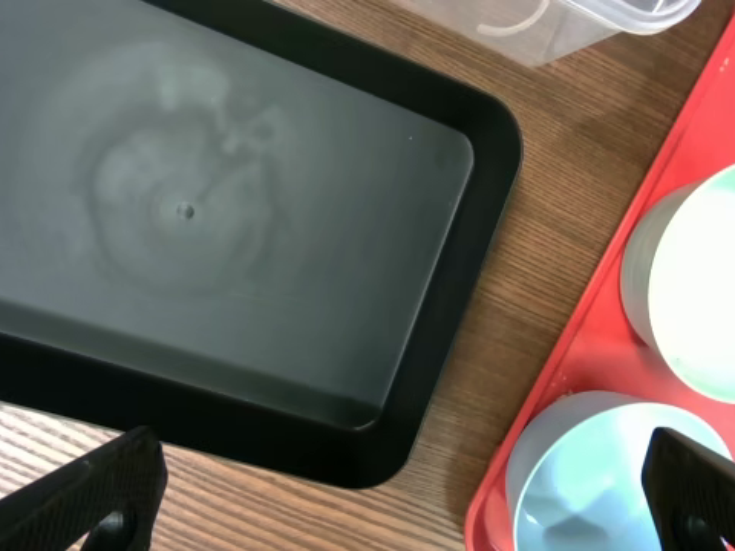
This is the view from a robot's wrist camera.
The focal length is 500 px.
The distance from the camera to the spot at column 429, row 71 is 7.9 in.
The distance from the camera to the spot at column 231, row 322 is 10.0 in.
The distance from the camera to the spot at column 250, row 28 is 8.6 in.
The distance from the camera to the spot at column 447, row 297 is 9.3 in.
The distance from the camera to the spot at column 585, row 337 is 10.5 in.
The distance from the camera to the spot at column 37, row 227 is 9.5 in.
